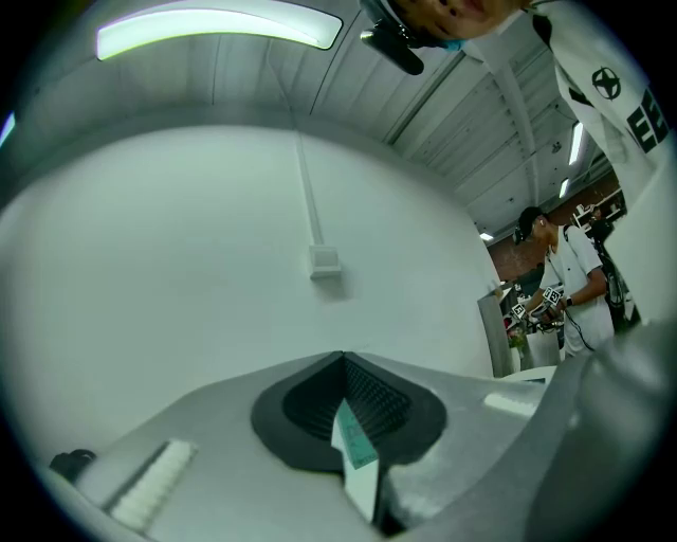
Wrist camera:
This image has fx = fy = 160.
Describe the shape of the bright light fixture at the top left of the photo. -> It looks like a long, slightly curved rectangle.
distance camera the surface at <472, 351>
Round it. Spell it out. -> Sixty-seven centimetres
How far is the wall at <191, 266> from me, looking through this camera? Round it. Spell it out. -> Thirty-two centimetres
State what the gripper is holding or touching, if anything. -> A thin white and teal strip
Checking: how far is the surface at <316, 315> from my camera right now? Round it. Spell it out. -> Forty-one centimetres
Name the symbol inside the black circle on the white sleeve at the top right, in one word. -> Star
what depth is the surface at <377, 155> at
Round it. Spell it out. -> One hundred two centimetres
